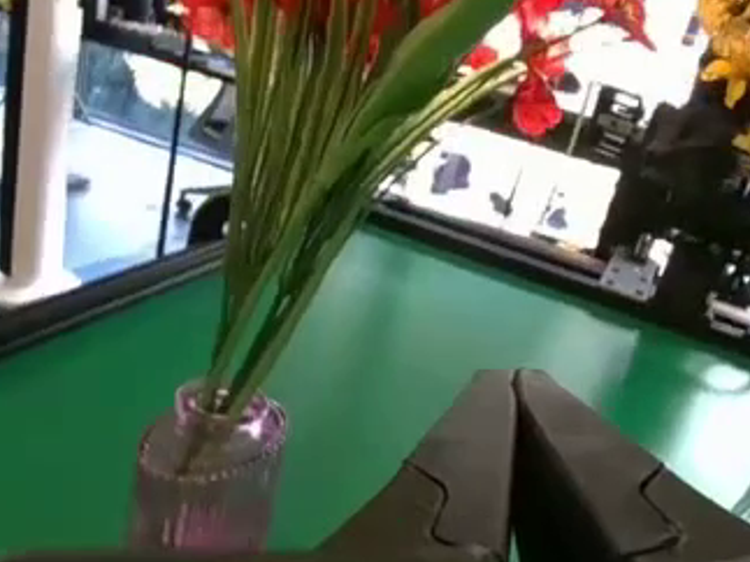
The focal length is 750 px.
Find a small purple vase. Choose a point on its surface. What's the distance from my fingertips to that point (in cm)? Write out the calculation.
Where the fingertips would meet: at (510, 405), depth ~ 11.0 cm
Small purple vase: at (210, 456), depth ~ 27.7 cm
Forward = object depth - fingertip depth = 27.7 - 11.0 = 16.7 cm
Right of the fingertips ~ -9.5 cm
Down from the fingertips ~ 4.8 cm
Total distance = sqrt(forward**2 + right**2 + down**2) = sqrt(16.7**2 + (-9.5)**2 + 4.8**2) = 19.8 cm
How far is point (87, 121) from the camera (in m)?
3.613
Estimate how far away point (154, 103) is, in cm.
348.1
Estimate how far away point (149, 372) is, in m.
0.436
